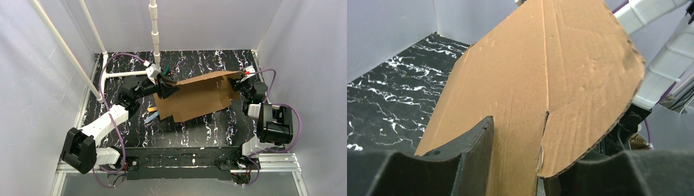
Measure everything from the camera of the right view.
### Relative to where the hand is now, is the paper box at (531, 81) left or right?
Right

### how far do the fingers have to go forward to get to the paper box at (531, 81)
(in cm) Roughly is fine.
Approx. 2 cm

